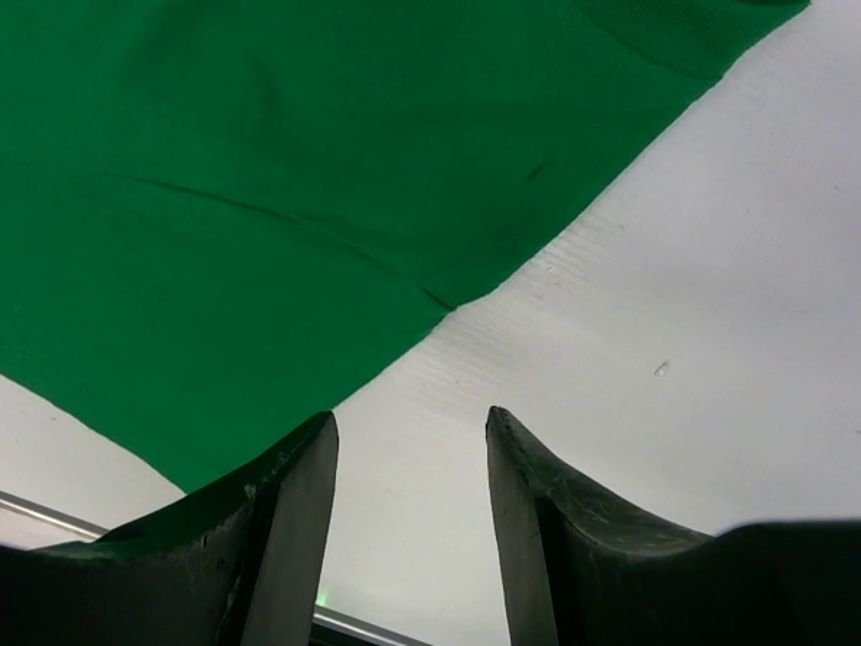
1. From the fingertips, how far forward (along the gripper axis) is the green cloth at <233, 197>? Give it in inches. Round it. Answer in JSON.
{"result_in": 3}
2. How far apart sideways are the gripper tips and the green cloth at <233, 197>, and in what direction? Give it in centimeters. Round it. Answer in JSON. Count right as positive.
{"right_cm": -6}
